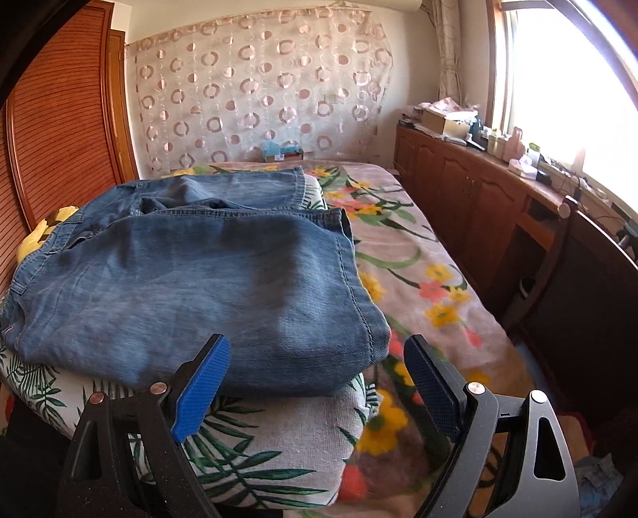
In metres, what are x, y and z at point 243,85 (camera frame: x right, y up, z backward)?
(-0.566, 1.461, -1.469)

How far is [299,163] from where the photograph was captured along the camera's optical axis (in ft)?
4.42

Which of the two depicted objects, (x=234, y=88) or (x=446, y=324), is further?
(x=234, y=88)

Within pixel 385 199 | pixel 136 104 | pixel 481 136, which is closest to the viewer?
pixel 385 199

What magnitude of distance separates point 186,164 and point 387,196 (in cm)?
176.7

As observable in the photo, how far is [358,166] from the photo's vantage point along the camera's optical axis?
1.30m

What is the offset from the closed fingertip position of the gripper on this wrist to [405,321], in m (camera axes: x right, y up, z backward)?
(0.185, -0.064, -0.364)

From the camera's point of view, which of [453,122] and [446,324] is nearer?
[446,324]

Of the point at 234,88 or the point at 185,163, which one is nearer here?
the point at 234,88

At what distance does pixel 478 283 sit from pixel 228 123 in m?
2.06

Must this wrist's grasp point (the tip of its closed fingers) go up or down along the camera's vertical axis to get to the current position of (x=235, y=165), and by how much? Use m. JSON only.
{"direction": "up", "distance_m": 0.668}

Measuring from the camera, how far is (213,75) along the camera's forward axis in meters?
1.36

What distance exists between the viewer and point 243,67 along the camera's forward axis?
136.4 centimetres

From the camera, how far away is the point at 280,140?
180.2 centimetres

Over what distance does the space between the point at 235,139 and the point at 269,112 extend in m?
0.35

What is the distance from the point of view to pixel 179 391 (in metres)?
0.07

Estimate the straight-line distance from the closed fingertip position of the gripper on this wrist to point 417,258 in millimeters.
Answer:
583

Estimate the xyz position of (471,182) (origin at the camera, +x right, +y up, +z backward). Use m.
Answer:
(0.807, 0.475, -1.054)

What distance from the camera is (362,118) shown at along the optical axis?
1.69m

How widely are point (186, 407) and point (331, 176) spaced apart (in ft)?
3.91

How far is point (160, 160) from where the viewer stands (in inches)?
67.83

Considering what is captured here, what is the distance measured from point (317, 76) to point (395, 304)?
1.85 meters

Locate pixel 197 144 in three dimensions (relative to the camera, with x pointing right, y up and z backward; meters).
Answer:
(-0.995, 1.077, -1.707)

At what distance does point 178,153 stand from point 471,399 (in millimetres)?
2332

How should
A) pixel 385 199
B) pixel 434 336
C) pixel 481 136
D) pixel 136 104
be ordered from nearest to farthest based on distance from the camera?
pixel 434 336
pixel 385 199
pixel 481 136
pixel 136 104

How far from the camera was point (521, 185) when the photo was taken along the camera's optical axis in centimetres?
73.2

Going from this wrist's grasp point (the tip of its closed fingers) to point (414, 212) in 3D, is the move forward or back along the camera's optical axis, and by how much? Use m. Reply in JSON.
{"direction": "forward", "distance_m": 0.713}
